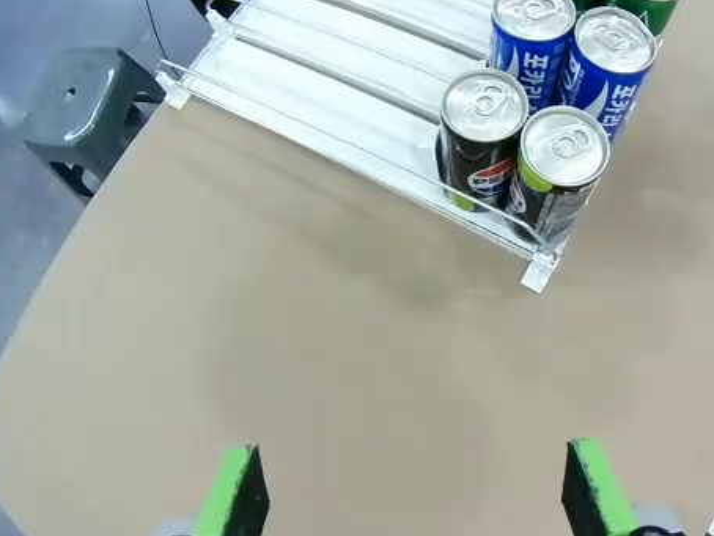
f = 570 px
checking depth order, the grey stool near x=76, y=101 or the dispenser near x=337, y=38 nearer the camera? Answer in a sentence.

The dispenser is closest.

Need the farther of the point at x=79, y=41 and the point at x=104, y=310 from the camera. Tell me briefly.

the point at x=79, y=41

Is it the point at x=21, y=194 or the point at x=183, y=398 that's farther from the camera? Answer in a sentence.

My answer is the point at x=21, y=194.

Please report the distance between the lens and the point at x=331, y=258. Tell me briefly.

Somewhere near 44.0 centimeters.

Estimate depth: the point at x=681, y=96. Tell me briefly.

Looks like 42.6 centimeters.

How far off is the point at x=566, y=417 from whoever took this picture? Tell me briefly.

Estimated at 37.9 centimeters.

Using depth, how far is the dispenser near x=337, y=38 from the grey stool near x=76, y=101? Tell me briefly.

Looks like 90.8 centimeters.

In the actual world, the point at x=21, y=194 is how far from the point at x=104, y=310? Tell me briefly.

Best guess: 149.3 centimeters.

